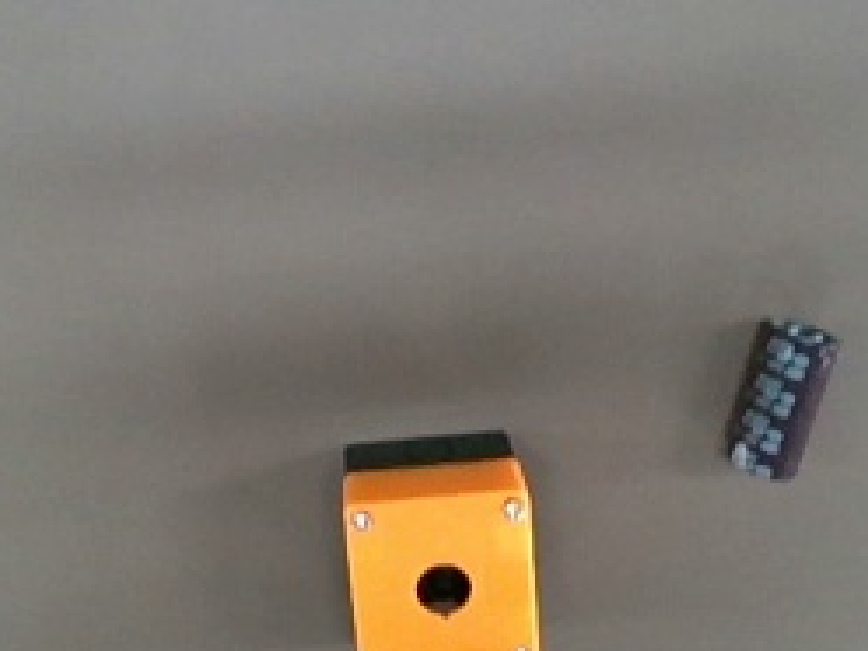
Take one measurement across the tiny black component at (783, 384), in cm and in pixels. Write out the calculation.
True size ≈ 6.6 cm
Opposite edges: (753, 475), (804, 322)
Apparent size = sqrt((804 - 753)^2 + (475 - 322)^2) = 161 px
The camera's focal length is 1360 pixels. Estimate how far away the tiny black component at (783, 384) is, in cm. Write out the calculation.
Depth = focal length * true size / apparent size = 1360 * 6.6 / 161 = 55.8 cm
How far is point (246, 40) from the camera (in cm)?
53.4
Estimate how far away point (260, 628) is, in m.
0.601
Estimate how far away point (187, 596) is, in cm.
59.6
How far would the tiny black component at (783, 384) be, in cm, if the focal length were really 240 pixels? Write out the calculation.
Depth = focal length * true size / apparent size = 240 * 6.6 / 161 = 9.8 cm
